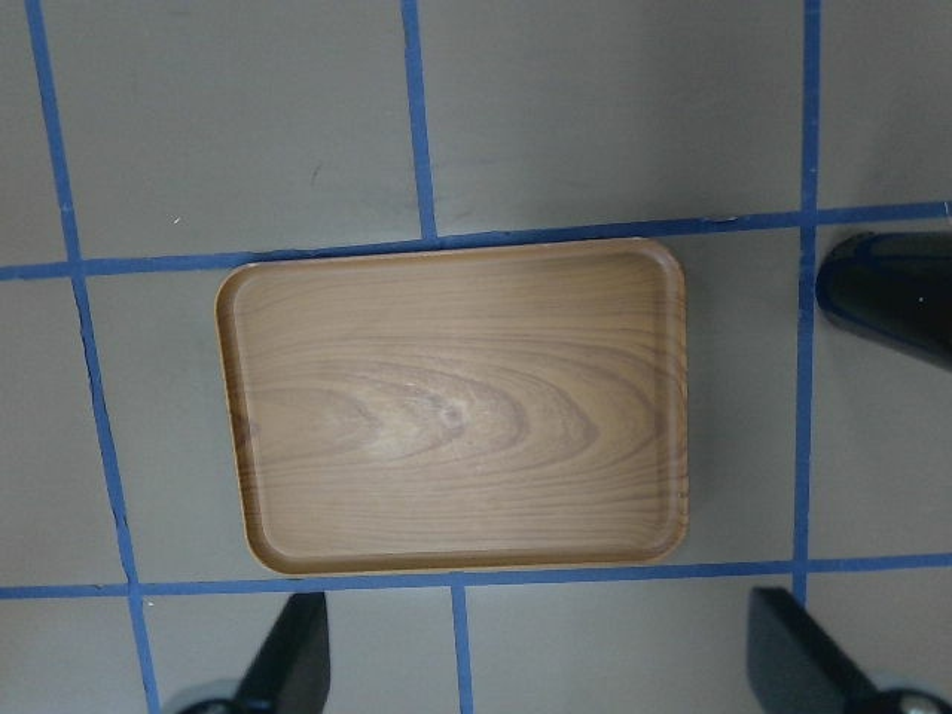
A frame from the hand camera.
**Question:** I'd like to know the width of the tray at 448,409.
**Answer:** That'd be about 12.2 inches.

